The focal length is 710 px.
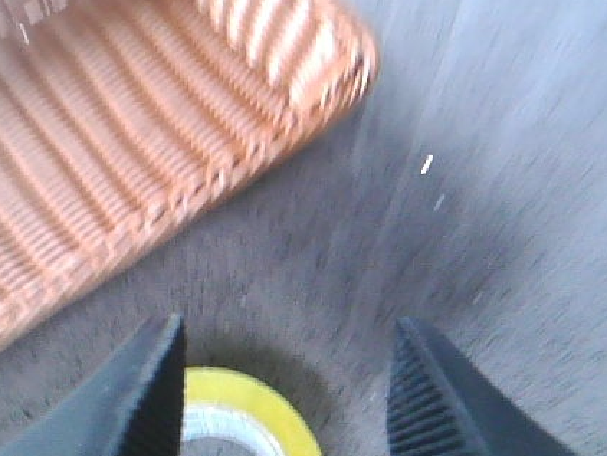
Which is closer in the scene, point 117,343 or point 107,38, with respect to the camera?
point 117,343

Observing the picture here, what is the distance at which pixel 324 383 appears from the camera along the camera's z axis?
1.208 feet

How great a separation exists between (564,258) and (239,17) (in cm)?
24.4

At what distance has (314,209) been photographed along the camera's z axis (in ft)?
1.351

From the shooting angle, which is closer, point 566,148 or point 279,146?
point 279,146

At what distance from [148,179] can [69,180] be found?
4.5 centimetres

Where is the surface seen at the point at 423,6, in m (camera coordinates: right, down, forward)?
(0.083, -0.154, 0.488)

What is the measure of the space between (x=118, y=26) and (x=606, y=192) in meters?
0.321

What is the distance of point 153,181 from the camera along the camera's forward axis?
1.333ft

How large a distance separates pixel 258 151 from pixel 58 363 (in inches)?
5.81

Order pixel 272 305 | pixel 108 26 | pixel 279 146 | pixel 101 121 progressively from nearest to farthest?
1. pixel 279 146
2. pixel 272 305
3. pixel 101 121
4. pixel 108 26

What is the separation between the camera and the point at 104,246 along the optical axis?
323 millimetres

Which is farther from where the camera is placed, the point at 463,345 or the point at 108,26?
the point at 108,26

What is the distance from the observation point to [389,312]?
38.6 centimetres

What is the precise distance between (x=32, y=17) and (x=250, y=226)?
0.209 m

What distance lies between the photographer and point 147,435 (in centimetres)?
7.7

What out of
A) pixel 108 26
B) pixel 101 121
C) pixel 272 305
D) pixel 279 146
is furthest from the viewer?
pixel 108 26

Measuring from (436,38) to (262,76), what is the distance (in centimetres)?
12.5

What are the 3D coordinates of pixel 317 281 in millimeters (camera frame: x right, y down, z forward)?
(8, 29, 393)

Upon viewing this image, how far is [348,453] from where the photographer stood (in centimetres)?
35.2

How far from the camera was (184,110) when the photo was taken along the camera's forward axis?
429mm

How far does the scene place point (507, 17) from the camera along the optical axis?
0.486 metres

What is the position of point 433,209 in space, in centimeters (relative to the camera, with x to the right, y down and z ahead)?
(7.6, -1.1, 41.7)
